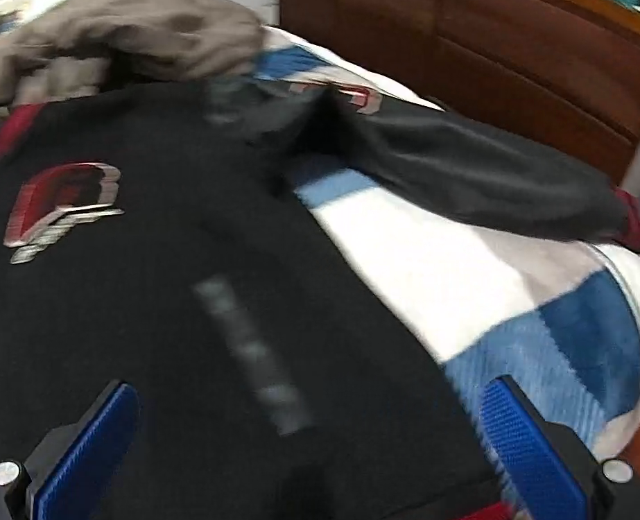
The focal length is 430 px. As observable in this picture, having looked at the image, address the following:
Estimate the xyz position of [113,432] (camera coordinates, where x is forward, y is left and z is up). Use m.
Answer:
(0.090, 0.051, -0.043)

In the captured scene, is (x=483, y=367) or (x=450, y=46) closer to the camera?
(x=483, y=367)

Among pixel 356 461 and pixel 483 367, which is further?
pixel 483 367

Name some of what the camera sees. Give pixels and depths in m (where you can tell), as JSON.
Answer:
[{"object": "cuff", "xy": [635, 224]}, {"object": "dark wooden dresser", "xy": [507, 30], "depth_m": 0.669}, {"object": "brown garment", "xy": [118, 37], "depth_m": 0.470}, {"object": "black varsity jacket", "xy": [146, 322], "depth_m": 0.275}]

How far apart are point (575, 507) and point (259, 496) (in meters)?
0.179

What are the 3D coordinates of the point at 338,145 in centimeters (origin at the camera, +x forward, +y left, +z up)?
(39.8, -1.8, 10.9)

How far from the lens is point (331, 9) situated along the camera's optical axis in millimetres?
1103

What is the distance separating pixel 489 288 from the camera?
1.042 ft

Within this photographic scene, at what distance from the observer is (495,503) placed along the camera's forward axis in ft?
0.583

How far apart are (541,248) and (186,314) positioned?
0.310 m

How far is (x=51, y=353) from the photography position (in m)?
0.248

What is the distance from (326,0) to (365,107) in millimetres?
908

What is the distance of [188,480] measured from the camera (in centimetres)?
20.4

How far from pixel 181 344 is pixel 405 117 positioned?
1.020 ft

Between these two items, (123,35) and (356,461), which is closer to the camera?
(356,461)

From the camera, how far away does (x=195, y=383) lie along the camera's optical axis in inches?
9.79

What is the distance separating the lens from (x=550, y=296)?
0.319 meters

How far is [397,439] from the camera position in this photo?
0.216 metres
